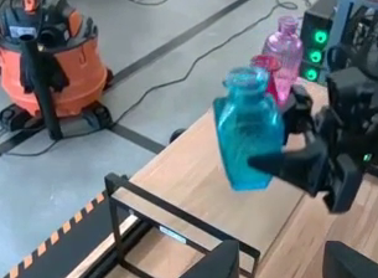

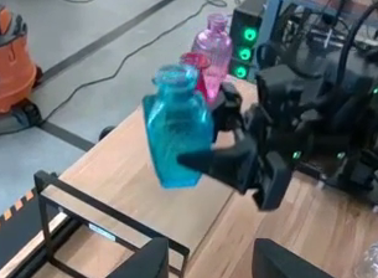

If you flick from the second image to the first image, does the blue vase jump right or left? right
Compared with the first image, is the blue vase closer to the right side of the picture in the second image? no
